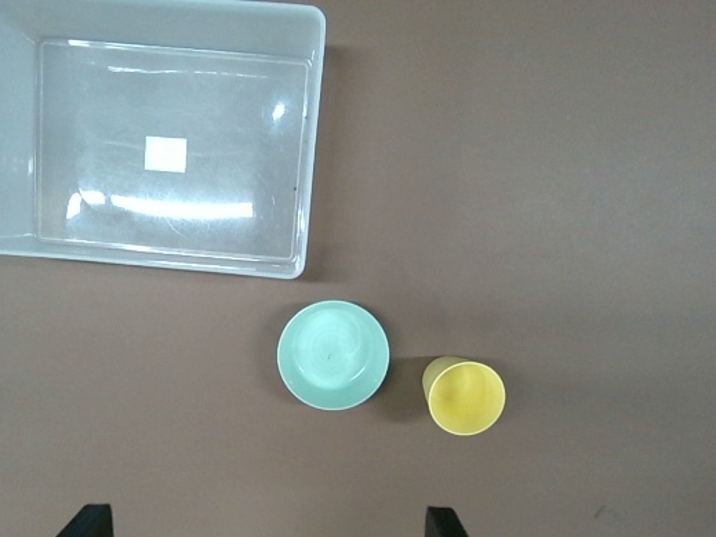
**Estimate depth: the bowl.**
61.5 cm

**will need to grip the bowl, how wide is it**
12.5 cm

